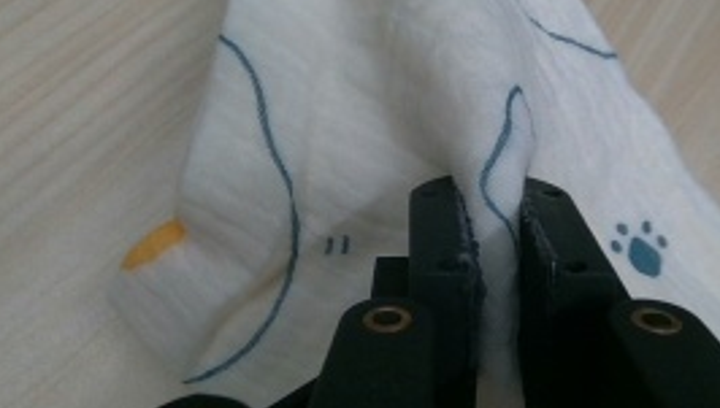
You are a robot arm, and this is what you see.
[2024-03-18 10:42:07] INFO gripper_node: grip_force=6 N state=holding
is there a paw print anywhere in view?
Yes, there's a blue paw print on the right side.
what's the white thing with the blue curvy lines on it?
A piece of printed fabric
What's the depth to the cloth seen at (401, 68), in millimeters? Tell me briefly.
Estimated at 105 mm.
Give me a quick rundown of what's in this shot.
A black two-fingered gripper is pinching a fold of white fabric printed with blue lines and a paw print. The fabric has a small yellow-orange patch near its left edge. It's lying on a pale, wood-grained surface.
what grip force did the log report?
The log reported a grip force of 6 N.
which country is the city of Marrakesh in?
Morocco
